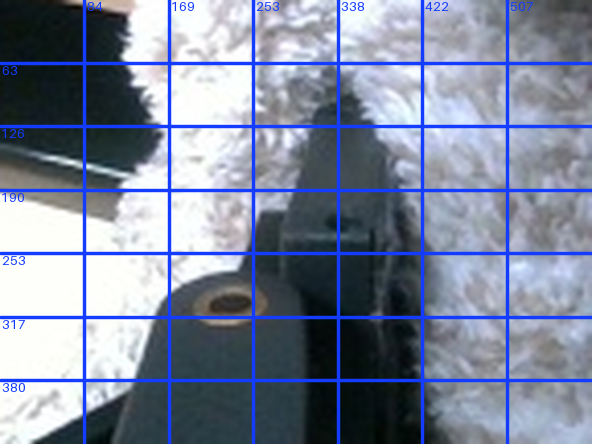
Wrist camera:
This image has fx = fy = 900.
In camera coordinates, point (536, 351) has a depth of 82 millimeters.
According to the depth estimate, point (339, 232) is 77 millimeters from the camera.
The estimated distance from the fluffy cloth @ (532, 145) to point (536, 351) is 20 millimeters.
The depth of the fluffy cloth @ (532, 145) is 86 millimeters.
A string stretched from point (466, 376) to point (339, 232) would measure 19 millimeters.
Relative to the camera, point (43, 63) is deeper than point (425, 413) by 54 millimeters.
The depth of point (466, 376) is 84 millimeters.
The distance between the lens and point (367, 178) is 84 millimeters.
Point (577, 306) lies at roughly 82 millimeters from the camera.
